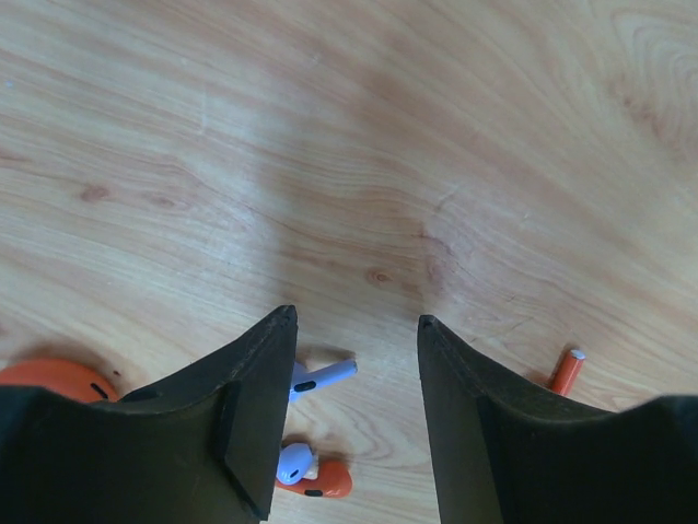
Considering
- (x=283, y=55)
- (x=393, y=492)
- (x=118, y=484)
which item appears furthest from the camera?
(x=393, y=492)

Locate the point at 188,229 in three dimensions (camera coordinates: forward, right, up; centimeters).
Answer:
(14.2, -5.3, 1.1)

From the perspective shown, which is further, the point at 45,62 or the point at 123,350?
the point at 123,350

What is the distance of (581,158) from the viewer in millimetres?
135

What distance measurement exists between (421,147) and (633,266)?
0.289 ft

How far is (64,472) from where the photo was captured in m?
0.040

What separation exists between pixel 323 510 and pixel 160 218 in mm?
145

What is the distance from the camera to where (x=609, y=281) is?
151 mm

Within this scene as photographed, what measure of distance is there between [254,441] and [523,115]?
118mm

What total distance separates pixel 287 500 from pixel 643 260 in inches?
6.86

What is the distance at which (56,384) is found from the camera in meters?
0.146

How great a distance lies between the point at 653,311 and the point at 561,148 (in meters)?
0.074

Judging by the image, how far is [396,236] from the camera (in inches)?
5.66

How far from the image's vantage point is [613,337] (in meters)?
0.159

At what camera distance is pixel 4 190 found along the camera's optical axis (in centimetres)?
13.7

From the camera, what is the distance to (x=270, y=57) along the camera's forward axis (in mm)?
124

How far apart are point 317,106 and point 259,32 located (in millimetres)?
26

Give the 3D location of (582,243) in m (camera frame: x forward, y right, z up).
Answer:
(0.145, 0.081, 0.006)

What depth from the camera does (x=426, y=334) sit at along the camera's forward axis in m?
0.126

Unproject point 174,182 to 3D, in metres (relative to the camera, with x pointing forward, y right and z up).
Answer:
(0.136, -0.056, 0.025)

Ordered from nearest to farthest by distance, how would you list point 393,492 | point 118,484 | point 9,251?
1. point 118,484
2. point 9,251
3. point 393,492

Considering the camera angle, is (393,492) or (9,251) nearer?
(9,251)

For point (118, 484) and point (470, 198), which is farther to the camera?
point (470, 198)
